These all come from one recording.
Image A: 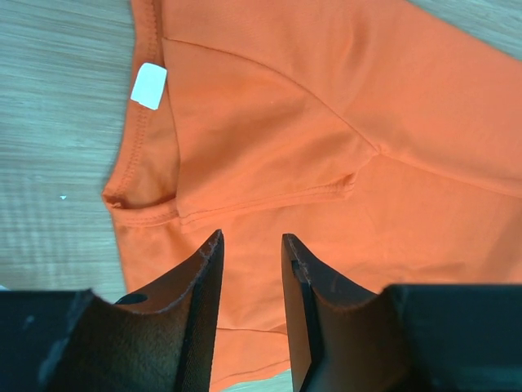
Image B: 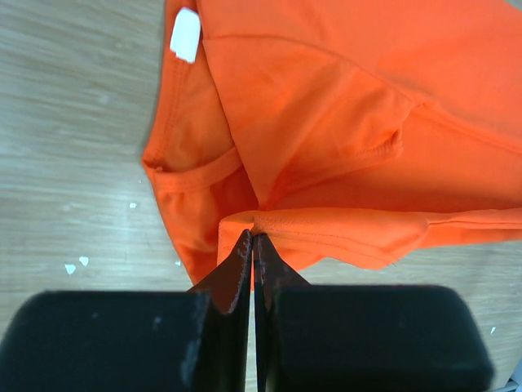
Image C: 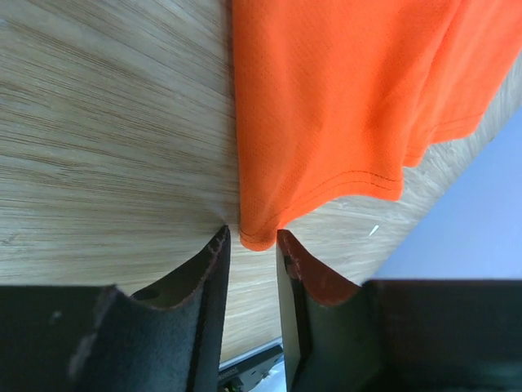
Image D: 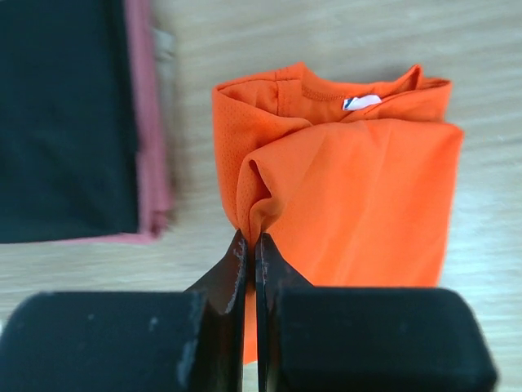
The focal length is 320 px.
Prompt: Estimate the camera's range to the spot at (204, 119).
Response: roughly 312 mm

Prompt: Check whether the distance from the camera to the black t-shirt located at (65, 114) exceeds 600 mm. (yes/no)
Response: no

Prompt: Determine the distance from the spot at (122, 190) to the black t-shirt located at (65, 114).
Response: roughly 84 mm

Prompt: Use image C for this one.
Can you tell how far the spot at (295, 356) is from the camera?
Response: roughly 78 mm

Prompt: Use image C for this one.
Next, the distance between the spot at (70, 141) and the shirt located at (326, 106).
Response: roughly 92 mm

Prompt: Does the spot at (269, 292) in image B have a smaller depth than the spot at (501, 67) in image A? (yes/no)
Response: yes

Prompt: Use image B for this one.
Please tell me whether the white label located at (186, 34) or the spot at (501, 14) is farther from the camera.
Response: the spot at (501, 14)

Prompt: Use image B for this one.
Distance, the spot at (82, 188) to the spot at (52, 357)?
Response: roughly 201 mm

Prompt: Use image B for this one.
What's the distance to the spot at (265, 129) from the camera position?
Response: roughly 232 mm

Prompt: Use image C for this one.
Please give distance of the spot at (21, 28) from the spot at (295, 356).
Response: roughly 92 mm

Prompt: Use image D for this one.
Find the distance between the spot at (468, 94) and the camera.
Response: roughly 269 mm

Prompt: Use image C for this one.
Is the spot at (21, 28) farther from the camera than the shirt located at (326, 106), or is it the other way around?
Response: the shirt located at (326, 106)

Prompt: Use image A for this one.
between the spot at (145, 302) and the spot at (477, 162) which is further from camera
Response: the spot at (477, 162)

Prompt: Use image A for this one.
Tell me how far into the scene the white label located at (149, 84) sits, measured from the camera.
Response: roughly 204 mm

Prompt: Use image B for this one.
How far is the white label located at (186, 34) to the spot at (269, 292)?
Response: roughly 173 mm

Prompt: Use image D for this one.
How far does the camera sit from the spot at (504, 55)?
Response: roughly 261 mm

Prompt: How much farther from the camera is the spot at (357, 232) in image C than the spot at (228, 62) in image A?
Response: 66 mm

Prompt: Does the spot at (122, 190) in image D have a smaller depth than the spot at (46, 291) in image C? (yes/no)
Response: no

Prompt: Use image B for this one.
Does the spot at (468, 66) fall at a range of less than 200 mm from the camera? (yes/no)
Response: no

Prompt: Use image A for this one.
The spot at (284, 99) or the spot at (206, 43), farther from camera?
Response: the spot at (284, 99)

